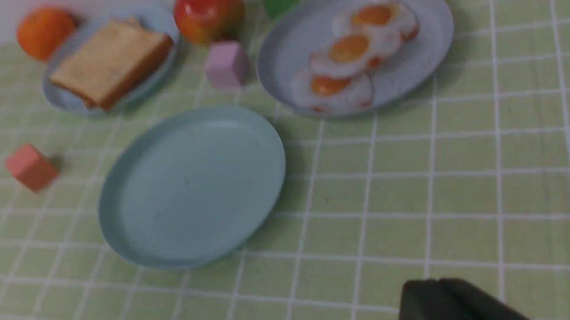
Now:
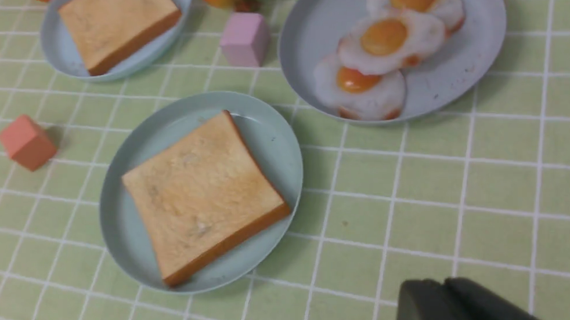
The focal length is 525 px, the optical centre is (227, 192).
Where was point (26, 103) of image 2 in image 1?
[30, 138]
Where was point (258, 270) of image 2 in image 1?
[248, 245]
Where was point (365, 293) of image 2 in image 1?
[348, 253]
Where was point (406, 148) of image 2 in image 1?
[377, 133]
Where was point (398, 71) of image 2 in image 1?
[364, 73]
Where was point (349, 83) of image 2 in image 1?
[322, 88]
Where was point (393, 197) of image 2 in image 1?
[369, 174]
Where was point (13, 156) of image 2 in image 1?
[17, 177]
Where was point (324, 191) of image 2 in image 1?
[305, 176]
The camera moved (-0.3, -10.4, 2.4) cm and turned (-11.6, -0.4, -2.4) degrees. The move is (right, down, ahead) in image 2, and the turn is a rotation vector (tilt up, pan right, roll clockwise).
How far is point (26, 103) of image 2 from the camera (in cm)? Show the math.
Same point in image 1: (30, 138)
Lens distortion: small
With the camera's turn undone = (30, 138) rotated by (11.6, 0.4, 2.4) degrees = (30, 18)
Disparity in y = 18 - 103 = -85 px
Pixels from centre = 18 - 192 = -174 px
Depth = (focal length * move down - pixels from centre * move ahead) / disparity = (525 * (-10.4) - (-174) * 2.4) / (-85) = (-5460 - (-417.6)) / (-85) = -5042.4 / (-85) = 59.3 cm
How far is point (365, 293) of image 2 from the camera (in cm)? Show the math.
Same point in image 1: (348, 253)
Lens distortion: small
With the camera's turn undone = (348, 253) rotated by (11.6, 0.4, 2.4) degrees = (351, 151)
Disparity in y = 151 - 293 = -142 px
Pixels from centre = 151 - 192 = -41 px
Depth = (focal length * move down - pixels from centre * move ahead) / disparity = (525 * (-10.4) - (-41) * 2.4) / (-142) = (-5460 - (-98.4)) / (-142) = -5361.6 / (-142) = 37.8 cm
